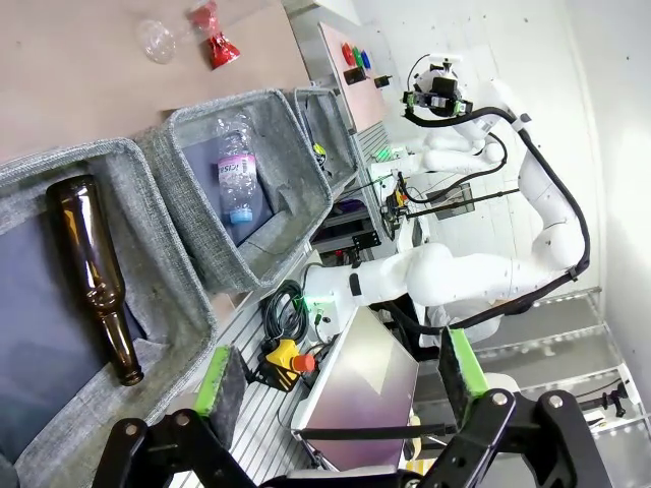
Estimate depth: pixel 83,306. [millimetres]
Roughly 288 mm from the viewpoint.
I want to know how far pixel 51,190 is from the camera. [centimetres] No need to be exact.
That's 25 cm.
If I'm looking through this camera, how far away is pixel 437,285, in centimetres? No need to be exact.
Depth: 81 cm.
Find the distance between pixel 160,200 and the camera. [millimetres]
317 mm, roughly.
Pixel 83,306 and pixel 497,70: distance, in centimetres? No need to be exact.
It comes to 333 cm.
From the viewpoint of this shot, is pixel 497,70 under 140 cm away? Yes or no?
No
